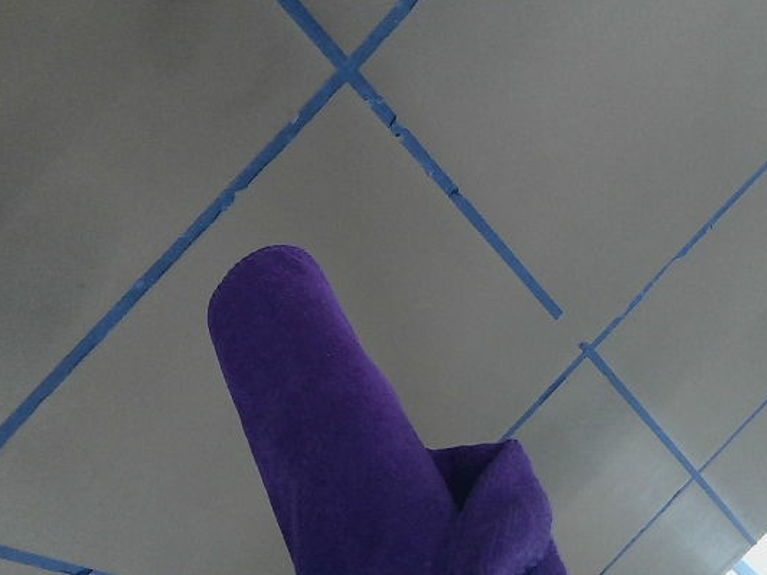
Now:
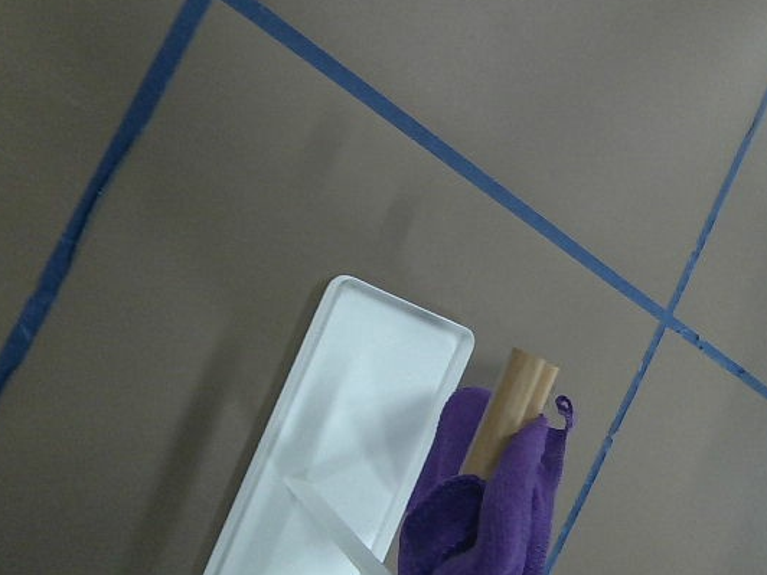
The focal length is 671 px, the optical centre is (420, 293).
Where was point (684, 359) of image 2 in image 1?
[367, 138]
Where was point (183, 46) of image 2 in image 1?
out of view
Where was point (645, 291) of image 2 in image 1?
[314, 13]
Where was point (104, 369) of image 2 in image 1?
out of view
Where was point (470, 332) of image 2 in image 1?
out of view
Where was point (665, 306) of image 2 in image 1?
[347, 51]
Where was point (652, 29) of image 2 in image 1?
out of view
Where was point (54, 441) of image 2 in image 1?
out of view
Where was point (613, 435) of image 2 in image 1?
[237, 193]
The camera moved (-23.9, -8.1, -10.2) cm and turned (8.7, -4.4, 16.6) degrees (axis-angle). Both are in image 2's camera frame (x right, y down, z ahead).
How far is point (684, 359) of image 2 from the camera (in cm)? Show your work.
Same point in image 1: (367, 138)
Lens distortion: small
Corrected for the turn = (367, 138) rotated by (-8.7, 4.4, -16.6) degrees = (392, 255)
Disparity in x = 392 − 684 = -292 px
Pixels from centre = 392 − 420 = -28 px
Depth = (focal length × move right − pixels from centre × move ahead) / disparity = (671 × (-23.9) − (-28) × (-10.2)) / (-292) = (-16036.9 − 285.6) / (-292) = -16322.5 / (-292) = 55.9 cm
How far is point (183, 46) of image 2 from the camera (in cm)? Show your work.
Same point in image 1: out of view, so can't triangulate
Estimated depth ≈ 30.9 cm
